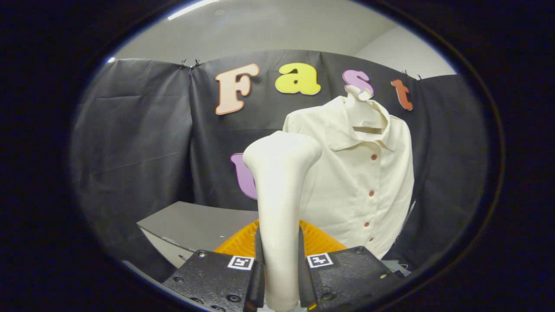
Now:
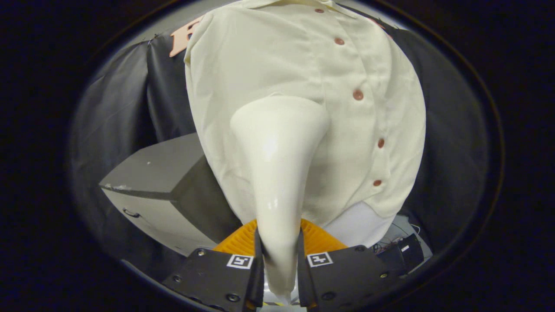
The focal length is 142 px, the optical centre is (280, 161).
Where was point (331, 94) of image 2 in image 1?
[361, 224]
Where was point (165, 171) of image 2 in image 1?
hidden
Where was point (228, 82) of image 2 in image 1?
[316, 218]
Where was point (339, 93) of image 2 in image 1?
[365, 223]
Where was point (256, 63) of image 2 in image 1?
[333, 210]
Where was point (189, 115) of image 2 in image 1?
[232, 180]
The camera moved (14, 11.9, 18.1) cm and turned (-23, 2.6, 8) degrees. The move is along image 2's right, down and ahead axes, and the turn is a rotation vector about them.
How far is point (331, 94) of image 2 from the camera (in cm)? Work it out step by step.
Same point in image 1: (361, 224)
Lens distortion: too large to triangulate
Depth ≈ 14.4 cm
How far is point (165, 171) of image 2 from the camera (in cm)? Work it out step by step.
Same point in image 1: hidden, so can't triangulate
Depth ≈ 17.9 cm
